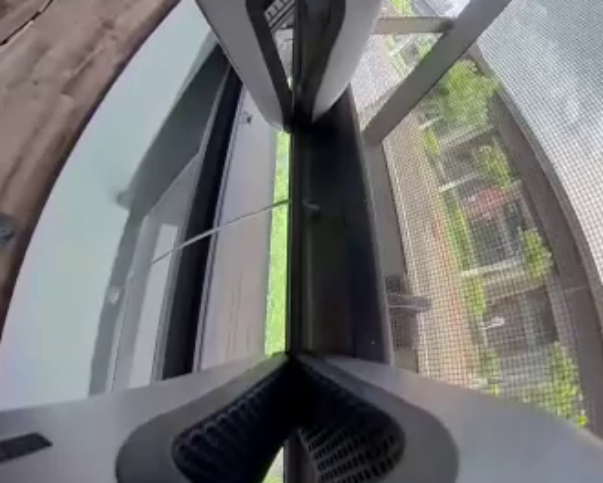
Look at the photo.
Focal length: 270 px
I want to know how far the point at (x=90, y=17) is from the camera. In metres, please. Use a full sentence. From the lens, the point at (x=90, y=17) is about 1.067 metres away.
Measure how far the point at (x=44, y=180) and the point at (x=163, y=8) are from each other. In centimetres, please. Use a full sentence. The distance separating the point at (x=44, y=180) and the point at (x=163, y=8) is roughly 159.3 centimetres.
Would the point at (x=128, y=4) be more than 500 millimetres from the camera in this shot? yep
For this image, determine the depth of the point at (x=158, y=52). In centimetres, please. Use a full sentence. The depth of the point at (x=158, y=52) is 128.6 centimetres.
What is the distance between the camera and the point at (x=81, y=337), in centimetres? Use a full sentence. The point at (x=81, y=337) is at a depth of 79.7 centimetres.
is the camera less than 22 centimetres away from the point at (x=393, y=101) nope
